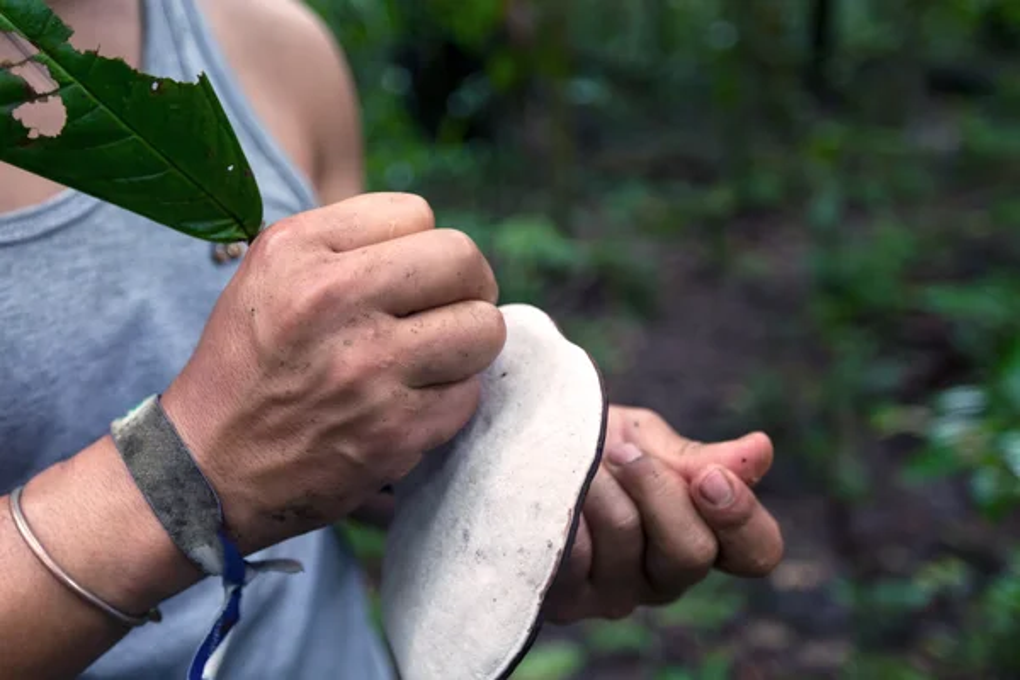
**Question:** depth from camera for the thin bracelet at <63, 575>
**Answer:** 0.481 m

